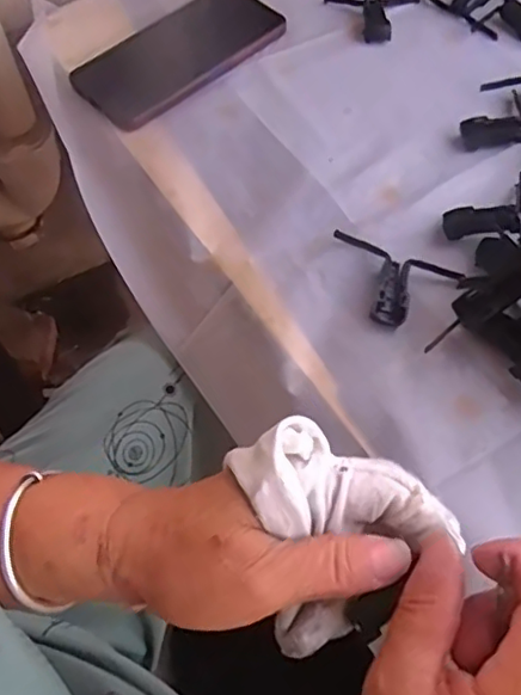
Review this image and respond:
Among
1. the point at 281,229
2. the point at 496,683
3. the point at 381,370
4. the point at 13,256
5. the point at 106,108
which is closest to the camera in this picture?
the point at 496,683

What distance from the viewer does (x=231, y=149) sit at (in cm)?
48.4

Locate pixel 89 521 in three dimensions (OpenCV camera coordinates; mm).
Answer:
(-66, 67, 260)

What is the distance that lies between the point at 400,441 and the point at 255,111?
0.904ft

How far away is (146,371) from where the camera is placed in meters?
0.47

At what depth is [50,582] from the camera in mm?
266

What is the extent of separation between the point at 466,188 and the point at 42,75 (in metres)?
0.33

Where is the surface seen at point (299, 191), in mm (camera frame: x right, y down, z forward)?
(26, -105, 458)

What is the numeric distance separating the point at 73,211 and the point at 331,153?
1.722ft

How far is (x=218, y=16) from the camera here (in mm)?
552

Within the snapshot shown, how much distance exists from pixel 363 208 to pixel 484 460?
0.614ft

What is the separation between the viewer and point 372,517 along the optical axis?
247 mm

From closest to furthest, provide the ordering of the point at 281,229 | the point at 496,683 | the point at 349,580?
the point at 496,683 < the point at 349,580 < the point at 281,229

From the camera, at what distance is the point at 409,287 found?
41.3 centimetres

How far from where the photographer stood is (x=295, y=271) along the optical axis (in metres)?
0.42

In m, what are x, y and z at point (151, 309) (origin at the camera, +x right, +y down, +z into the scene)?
(-0.075, -0.026, 0.466)

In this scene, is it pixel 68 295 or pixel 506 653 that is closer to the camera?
pixel 506 653

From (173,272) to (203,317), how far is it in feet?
0.12

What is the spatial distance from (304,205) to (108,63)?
8.19 inches

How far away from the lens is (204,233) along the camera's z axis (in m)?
0.45

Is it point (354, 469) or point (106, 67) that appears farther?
point (106, 67)

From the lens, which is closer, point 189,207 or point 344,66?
point 189,207

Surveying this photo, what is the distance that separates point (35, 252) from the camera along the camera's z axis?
3.064ft
